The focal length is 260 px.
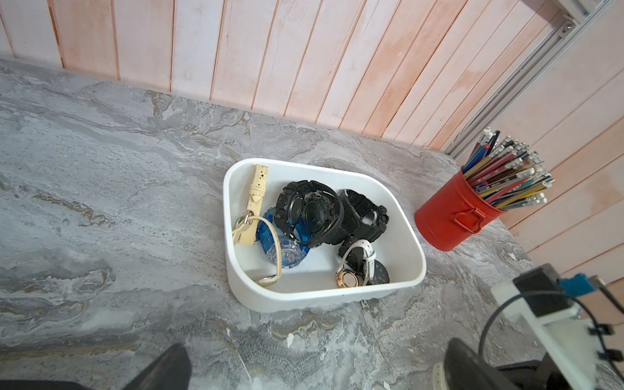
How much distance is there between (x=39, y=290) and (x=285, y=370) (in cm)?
21.2

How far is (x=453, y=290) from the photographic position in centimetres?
40.2

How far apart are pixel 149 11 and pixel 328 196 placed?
0.348m

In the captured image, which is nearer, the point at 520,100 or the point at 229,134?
the point at 229,134

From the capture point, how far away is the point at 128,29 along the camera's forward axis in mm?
381

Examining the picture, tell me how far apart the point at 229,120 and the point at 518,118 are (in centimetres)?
69.0

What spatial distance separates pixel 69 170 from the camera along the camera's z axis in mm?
278

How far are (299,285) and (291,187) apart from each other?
0.348 ft

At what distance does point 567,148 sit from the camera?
56.8 centimetres

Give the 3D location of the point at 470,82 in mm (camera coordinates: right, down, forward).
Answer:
(377, -250, 620)

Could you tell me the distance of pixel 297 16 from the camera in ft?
1.388

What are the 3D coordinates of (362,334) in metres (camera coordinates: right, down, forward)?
(0.058, 0.152, 0.293)

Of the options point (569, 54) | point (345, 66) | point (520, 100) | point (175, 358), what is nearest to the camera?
point (175, 358)

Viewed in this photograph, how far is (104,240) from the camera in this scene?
0.248 m

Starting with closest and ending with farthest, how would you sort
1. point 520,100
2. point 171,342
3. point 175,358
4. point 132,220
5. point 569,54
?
point 175,358 → point 171,342 → point 132,220 → point 569,54 → point 520,100

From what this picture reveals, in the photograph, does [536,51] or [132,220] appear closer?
[132,220]

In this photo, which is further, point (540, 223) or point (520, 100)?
point (520, 100)

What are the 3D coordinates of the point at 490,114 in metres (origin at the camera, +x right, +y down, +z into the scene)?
(0.471, -0.198, 0.682)

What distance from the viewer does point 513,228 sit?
0.651 metres

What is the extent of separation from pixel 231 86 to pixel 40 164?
283 mm

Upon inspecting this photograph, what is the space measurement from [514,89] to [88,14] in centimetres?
84.3

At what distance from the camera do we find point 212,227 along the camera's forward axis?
30.3 centimetres

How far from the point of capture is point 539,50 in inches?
23.39
